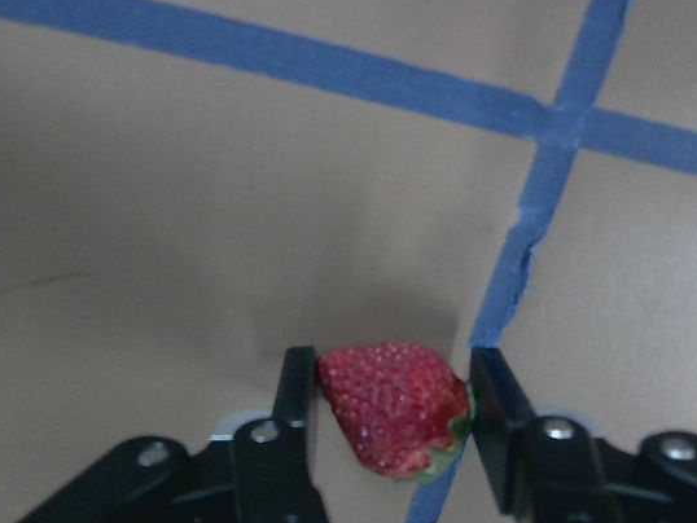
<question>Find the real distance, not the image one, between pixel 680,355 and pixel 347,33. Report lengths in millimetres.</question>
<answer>Somewhere around 122 millimetres.</answer>
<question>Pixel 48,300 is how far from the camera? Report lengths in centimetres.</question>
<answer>That's 14.2 centimetres.</answer>
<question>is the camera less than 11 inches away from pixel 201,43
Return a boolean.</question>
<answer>True</answer>
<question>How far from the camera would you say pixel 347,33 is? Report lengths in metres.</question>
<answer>Roughly 0.125 metres from the viewpoint.</answer>
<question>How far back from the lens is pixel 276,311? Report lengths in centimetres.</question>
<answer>Roughly 14.8 centimetres from the viewpoint.</answer>
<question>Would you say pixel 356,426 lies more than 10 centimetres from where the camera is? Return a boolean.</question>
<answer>True</answer>
